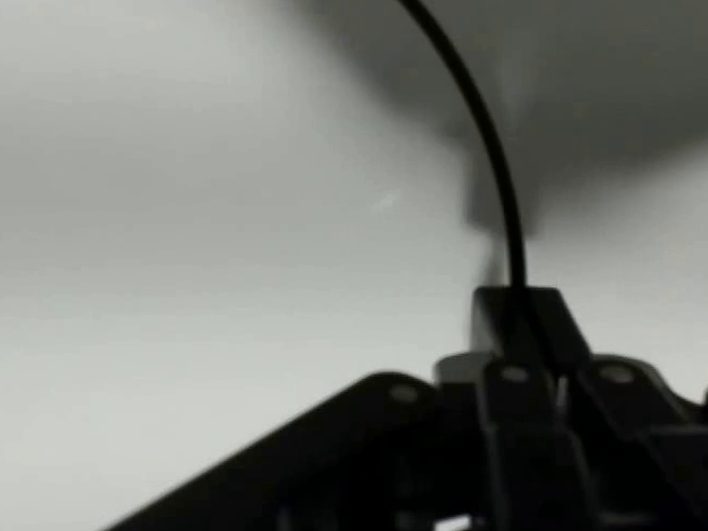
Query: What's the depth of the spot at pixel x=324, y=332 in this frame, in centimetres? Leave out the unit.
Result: 22.7
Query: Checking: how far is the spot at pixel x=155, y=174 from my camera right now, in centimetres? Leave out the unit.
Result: 23.2
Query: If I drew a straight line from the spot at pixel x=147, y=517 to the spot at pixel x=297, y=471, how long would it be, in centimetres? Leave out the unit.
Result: 1.9
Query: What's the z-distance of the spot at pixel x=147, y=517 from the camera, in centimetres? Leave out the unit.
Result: 9.4
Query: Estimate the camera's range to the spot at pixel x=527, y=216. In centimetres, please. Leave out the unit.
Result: 20.6
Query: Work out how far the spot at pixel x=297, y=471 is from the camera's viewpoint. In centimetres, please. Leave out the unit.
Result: 10.2
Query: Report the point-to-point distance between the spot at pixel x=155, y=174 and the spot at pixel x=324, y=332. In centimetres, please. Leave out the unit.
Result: 6.7
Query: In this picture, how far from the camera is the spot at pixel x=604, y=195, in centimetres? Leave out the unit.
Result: 20.0
